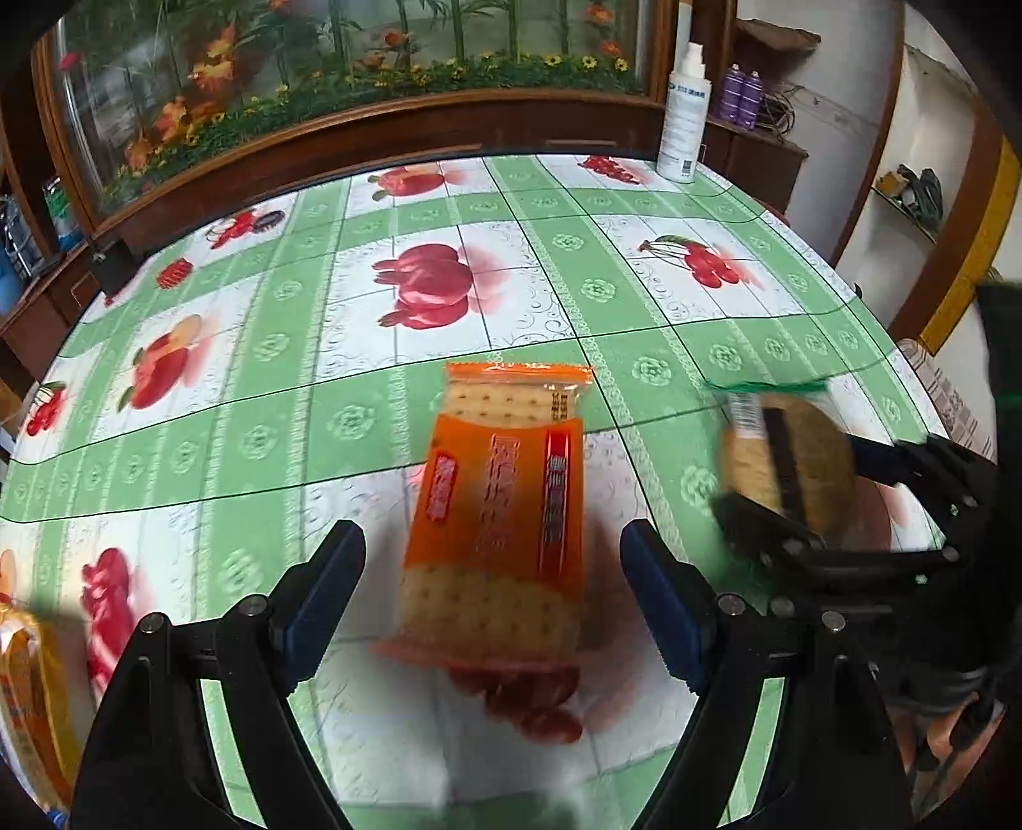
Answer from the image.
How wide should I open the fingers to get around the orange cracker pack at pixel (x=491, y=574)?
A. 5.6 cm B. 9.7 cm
A
